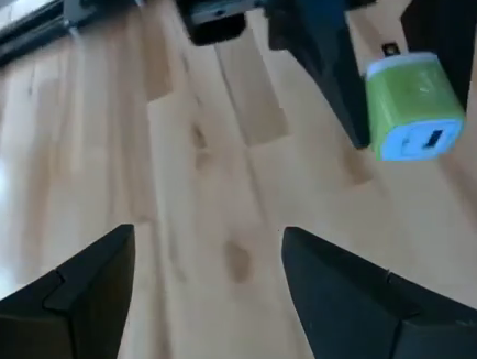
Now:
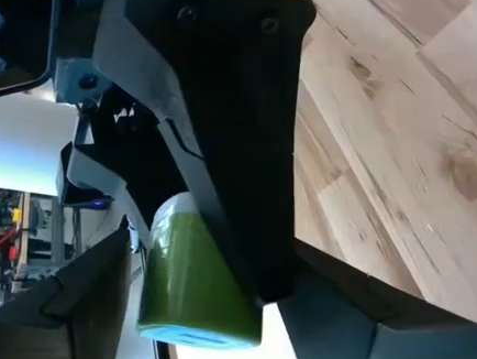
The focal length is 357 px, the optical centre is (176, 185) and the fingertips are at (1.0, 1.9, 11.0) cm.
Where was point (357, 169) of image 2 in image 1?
[162, 222]
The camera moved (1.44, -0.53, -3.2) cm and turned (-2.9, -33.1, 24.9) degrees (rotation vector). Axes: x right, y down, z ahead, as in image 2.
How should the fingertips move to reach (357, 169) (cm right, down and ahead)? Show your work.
Match in image 1: (162, 222)
Lens distortion: small
Without the rotation = (162, 222) rotated by (2.9, 33.1, -24.9) degrees = (398, 161)
Disparity in x = 398 - 357 = 41 px
Pixels from centre = 398 - 176 = 222 px
Depth = (focal length * move right - pixels from centre * move ahead) / disparity = (357 * 1.44 - 222 * (-3.2)) / 41 = (514.08 - (-710.4)) / 41 = 1224.48 / 41 = 29.9 cm
Right of the camera ≈ 15.4 cm
Down from the camera ≈ -1.4 cm
Offset = (right, down, depth) - fingertips = (15.4, -1.4, 29.9) - (1.0, 1.9, 11.0) = (14.4, -3.3, 18.9) cm
Is that point where the fingertips would close? no
